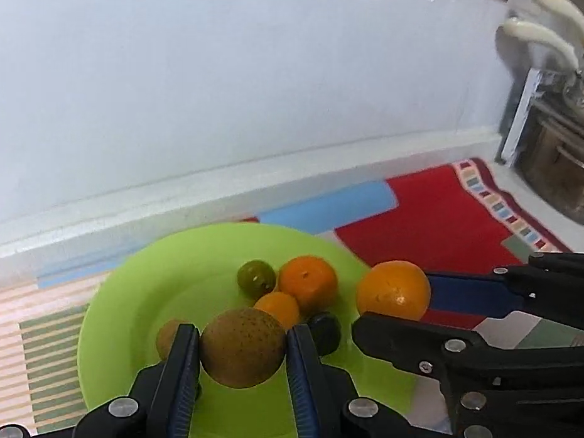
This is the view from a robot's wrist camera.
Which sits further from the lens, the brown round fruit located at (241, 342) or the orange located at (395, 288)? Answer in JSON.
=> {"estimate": "orange"}
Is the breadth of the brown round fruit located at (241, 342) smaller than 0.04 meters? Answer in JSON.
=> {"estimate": true}
